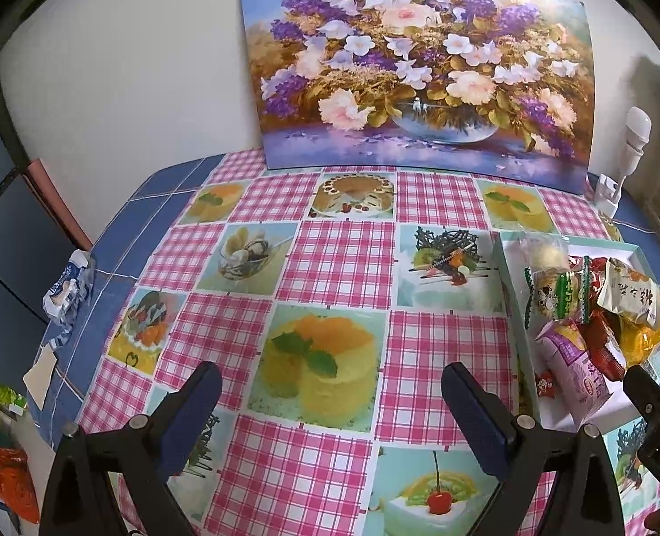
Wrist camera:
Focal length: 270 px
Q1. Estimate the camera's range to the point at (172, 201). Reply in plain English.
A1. About 48.5 centimeters.

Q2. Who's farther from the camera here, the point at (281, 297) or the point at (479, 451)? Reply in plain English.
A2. My answer is the point at (281, 297).

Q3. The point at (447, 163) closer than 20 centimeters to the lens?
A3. No.

